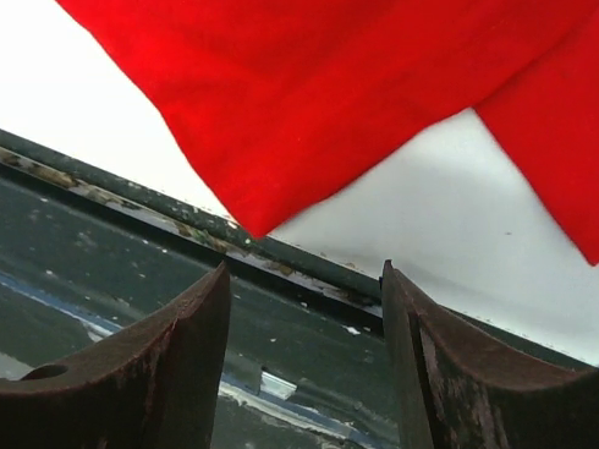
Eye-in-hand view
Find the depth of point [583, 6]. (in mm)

~101 mm.

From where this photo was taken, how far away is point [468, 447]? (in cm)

~6.2 cm.

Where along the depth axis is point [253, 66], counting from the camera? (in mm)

~135 mm.

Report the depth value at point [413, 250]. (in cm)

~15.1 cm.

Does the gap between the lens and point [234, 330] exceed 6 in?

Yes.

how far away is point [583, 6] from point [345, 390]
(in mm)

~156 mm.

